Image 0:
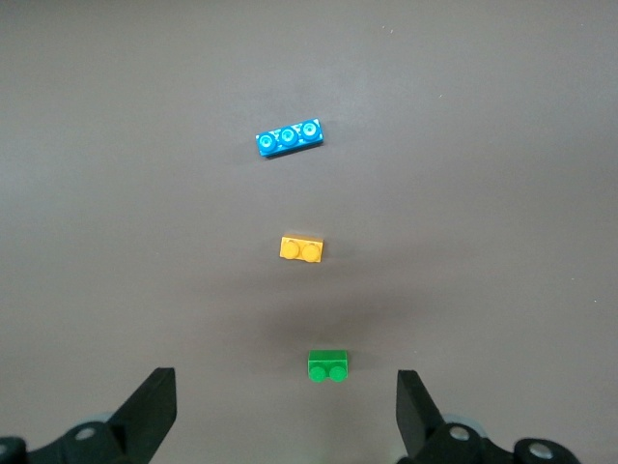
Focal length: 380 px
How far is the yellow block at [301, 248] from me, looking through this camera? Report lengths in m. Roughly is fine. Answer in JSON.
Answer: {"result_m": 0.56}
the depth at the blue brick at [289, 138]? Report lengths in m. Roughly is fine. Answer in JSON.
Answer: {"result_m": 0.53}
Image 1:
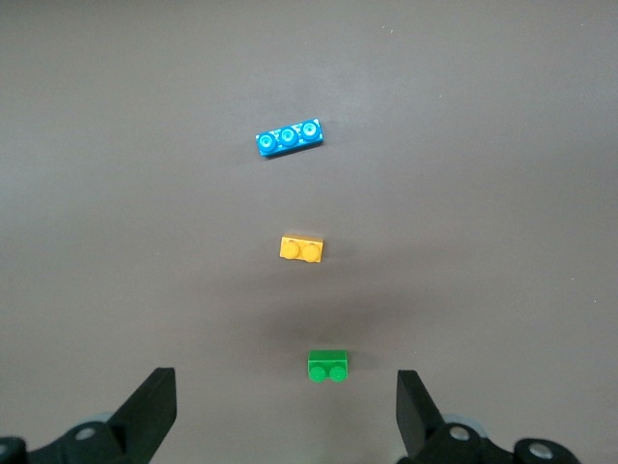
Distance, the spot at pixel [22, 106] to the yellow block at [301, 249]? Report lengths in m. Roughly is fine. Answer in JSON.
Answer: {"result_m": 0.49}
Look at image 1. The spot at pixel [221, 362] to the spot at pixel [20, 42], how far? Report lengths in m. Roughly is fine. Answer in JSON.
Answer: {"result_m": 0.59}
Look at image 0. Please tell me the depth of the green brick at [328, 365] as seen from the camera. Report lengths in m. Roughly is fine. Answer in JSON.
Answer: {"result_m": 0.60}
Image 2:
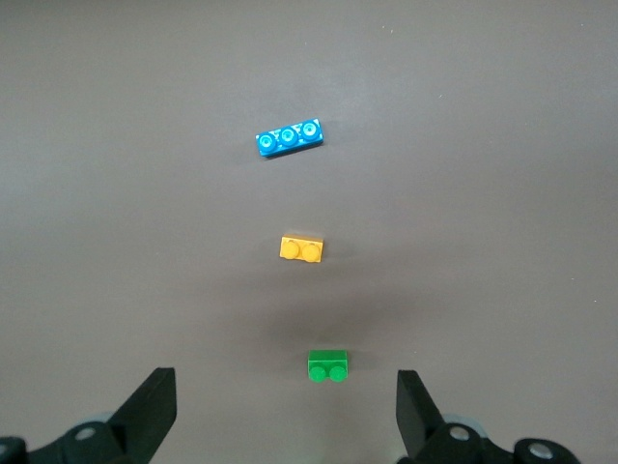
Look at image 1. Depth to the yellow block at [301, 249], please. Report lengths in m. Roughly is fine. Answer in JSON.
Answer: {"result_m": 0.56}
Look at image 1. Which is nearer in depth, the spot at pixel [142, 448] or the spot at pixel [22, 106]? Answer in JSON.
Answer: {"result": "spot at pixel [142, 448]"}
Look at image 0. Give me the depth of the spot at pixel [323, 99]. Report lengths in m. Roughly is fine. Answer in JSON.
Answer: {"result_m": 0.56}
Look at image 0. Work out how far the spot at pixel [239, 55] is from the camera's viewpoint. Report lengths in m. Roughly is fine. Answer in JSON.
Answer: {"result_m": 0.56}
